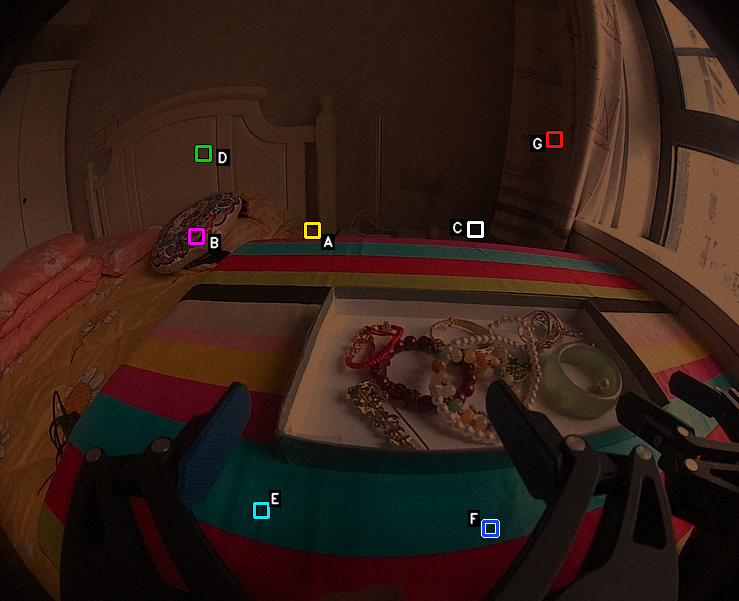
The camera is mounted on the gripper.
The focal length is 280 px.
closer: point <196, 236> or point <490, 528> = point <490, 528>
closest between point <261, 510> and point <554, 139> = point <261, 510>
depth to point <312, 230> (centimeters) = 107.1
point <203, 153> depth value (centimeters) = 96.6
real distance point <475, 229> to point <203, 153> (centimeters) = 125.3
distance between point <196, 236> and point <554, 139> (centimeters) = 113.4
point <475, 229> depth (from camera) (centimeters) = 116.0
